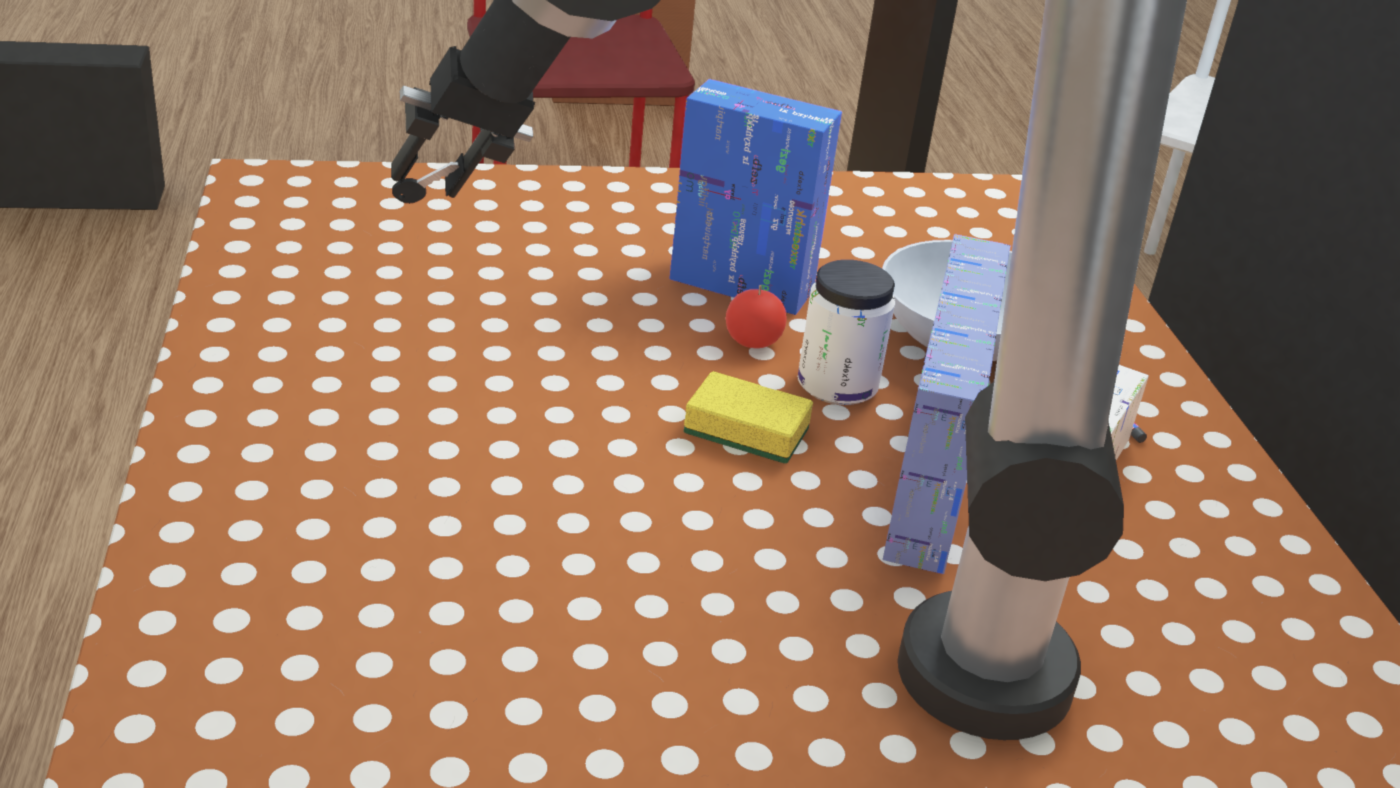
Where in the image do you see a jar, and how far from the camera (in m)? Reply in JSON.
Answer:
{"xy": [846, 332], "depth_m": 1.386}

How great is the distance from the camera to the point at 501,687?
1085 millimetres

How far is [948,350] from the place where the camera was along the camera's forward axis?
1.203 metres

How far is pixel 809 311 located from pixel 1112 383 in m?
0.482

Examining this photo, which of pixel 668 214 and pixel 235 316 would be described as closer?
pixel 235 316

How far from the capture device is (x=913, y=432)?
117.3 cm

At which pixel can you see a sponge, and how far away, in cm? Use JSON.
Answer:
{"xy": [748, 417], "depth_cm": 134.8}

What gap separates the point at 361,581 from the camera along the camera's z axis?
1165 millimetres

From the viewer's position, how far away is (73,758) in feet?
3.261

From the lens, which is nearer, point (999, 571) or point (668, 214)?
point (999, 571)

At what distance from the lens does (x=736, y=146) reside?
1.500 metres

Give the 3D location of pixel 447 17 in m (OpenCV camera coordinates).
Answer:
(-0.776, -1.158, 4.577)

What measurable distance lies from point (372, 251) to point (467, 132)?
2369mm

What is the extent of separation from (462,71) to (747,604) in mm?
501

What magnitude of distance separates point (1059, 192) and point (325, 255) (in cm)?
93.1

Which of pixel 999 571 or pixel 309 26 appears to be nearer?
pixel 999 571

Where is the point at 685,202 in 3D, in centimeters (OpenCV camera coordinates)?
(-1.5, -20.0, 155.5)

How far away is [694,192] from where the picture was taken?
60.83 inches

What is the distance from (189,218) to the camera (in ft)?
11.062
